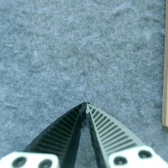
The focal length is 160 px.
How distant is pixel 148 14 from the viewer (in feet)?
0.434

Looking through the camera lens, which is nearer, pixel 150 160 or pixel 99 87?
pixel 150 160

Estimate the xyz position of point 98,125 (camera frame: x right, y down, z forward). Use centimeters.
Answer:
(0.9, 2.6, 9.9)

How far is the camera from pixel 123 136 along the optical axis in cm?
8.7

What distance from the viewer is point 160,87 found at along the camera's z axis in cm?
12.7

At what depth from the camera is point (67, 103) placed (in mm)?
136

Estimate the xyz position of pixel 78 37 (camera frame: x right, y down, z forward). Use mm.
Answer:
(-4, -40, 138)

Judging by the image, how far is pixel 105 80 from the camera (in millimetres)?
133

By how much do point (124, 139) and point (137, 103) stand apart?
5.1 centimetres

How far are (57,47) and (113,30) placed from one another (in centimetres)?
5.1

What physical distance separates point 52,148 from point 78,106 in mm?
46

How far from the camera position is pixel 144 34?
132 millimetres

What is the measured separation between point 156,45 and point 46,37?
3.71 inches

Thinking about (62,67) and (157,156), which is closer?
(157,156)

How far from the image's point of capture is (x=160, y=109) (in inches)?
4.97

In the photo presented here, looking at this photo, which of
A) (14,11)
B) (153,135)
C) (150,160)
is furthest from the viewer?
(14,11)

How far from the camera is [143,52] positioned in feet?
0.429

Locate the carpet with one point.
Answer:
[52, 52]
